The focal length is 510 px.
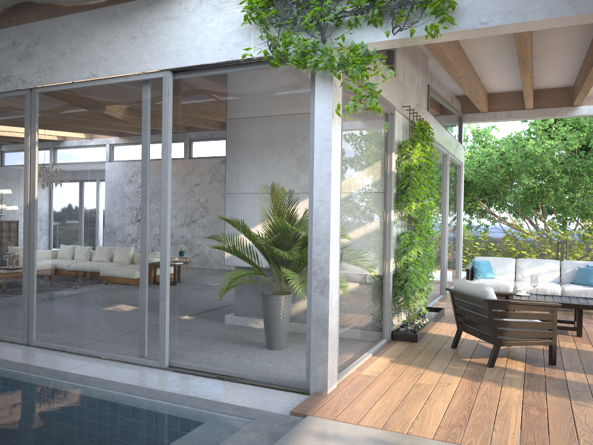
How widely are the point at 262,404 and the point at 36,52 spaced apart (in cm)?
430

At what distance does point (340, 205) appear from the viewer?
4252 millimetres

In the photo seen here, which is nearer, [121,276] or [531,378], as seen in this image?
[531,378]

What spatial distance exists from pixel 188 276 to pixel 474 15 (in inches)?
124

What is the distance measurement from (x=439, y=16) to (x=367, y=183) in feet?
5.93

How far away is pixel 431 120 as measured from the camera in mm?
7791

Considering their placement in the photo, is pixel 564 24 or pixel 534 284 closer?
pixel 564 24

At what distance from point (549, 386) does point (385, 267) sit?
79.6 inches

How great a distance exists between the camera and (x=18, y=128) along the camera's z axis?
5544 millimetres

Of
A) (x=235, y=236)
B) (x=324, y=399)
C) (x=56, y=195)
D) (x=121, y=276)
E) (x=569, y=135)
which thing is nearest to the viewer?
(x=324, y=399)

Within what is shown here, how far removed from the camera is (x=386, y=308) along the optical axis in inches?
229

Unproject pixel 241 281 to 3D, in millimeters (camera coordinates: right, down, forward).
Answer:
(-476, 511, 4466)

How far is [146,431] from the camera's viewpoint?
348 centimetres

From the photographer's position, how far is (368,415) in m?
3.59

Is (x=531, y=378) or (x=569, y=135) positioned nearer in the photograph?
(x=531, y=378)

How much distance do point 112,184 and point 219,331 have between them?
1.78m

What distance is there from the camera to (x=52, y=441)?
331 centimetres

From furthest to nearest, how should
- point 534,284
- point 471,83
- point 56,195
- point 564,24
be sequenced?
point 471,83, point 534,284, point 56,195, point 564,24

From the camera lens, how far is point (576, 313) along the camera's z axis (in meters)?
6.60

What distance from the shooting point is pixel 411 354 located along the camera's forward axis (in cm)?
524

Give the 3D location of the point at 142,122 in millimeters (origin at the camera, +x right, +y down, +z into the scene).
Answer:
(-1450, -939, 4825)

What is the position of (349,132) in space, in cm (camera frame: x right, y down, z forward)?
(47, -80, 455)

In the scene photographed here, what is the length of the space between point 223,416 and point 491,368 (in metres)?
2.59
